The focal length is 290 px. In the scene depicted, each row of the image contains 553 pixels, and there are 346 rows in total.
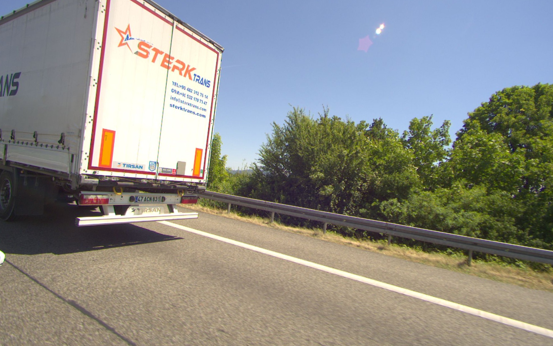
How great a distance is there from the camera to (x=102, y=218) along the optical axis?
24.5 ft

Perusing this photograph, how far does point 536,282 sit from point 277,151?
10721 mm

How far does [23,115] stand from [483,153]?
54.9ft

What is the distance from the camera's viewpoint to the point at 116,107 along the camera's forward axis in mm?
3832

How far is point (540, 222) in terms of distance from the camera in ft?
30.2

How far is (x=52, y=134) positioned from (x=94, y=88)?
51.1 inches

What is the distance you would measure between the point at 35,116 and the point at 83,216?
3.03m

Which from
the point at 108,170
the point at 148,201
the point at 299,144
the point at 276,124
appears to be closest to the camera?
the point at 108,170

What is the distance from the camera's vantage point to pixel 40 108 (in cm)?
497

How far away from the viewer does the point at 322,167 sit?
41.0ft

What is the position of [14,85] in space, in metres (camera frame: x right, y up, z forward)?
(-4.99, 1.59, 5.67)

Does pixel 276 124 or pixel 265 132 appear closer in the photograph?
pixel 276 124

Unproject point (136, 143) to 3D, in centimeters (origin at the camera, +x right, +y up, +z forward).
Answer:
(-179, 37, 376)

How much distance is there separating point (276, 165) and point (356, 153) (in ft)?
17.3

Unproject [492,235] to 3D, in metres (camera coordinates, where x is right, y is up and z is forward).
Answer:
(6.96, -1.95, 9.31)

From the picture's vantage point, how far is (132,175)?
3769 mm

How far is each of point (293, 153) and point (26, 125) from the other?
9.21 meters

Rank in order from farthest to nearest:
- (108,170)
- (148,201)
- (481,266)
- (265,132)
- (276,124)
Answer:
(265,132), (276,124), (481,266), (148,201), (108,170)

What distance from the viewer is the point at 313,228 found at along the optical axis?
1164 centimetres

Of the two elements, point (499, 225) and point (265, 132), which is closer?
point (499, 225)

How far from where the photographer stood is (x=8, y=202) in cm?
568

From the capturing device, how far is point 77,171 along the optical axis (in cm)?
426
